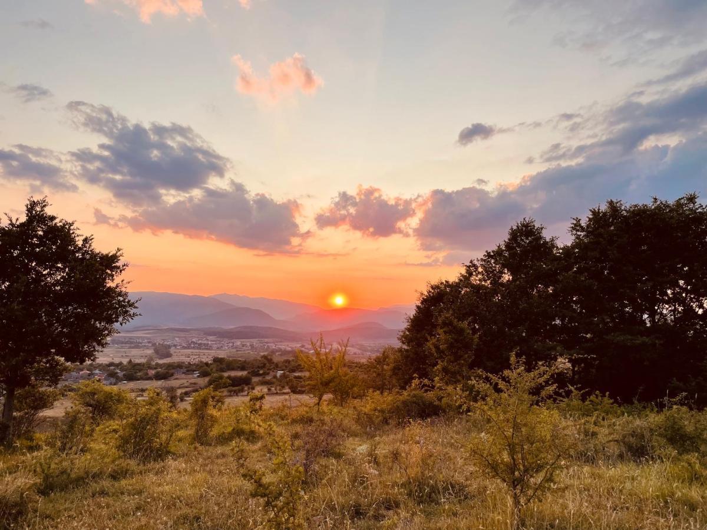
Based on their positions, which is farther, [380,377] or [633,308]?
[380,377]

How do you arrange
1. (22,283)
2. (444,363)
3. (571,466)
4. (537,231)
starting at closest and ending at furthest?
(571,466) → (22,283) → (444,363) → (537,231)

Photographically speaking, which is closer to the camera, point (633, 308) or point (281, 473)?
point (281, 473)

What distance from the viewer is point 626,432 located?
9422 millimetres

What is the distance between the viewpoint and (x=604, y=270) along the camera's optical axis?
21312 millimetres

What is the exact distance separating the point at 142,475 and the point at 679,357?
80.9 feet

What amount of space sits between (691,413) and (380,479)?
29.5 feet

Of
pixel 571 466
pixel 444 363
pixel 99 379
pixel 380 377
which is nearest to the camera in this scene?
pixel 571 466

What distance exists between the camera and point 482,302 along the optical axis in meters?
24.5

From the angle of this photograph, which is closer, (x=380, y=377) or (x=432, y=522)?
(x=432, y=522)

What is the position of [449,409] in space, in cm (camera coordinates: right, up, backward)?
(439, -663, -1598)

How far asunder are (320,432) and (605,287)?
1944cm

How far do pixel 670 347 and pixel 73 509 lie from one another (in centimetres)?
2554

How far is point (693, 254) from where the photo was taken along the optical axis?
745 inches

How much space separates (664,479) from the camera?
6.17 metres

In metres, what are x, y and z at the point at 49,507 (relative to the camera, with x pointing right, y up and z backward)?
(-5.52, -4.41, -6.34)

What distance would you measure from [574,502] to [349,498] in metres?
3.71

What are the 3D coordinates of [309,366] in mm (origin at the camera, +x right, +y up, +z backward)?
(-2684, -6133, -21031)

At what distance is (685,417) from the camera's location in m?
8.89

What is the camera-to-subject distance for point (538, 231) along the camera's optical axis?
84.3ft

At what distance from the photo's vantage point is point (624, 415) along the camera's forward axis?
12.2 m

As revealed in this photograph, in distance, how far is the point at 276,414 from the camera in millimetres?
20188

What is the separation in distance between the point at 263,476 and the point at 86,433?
10.9 m
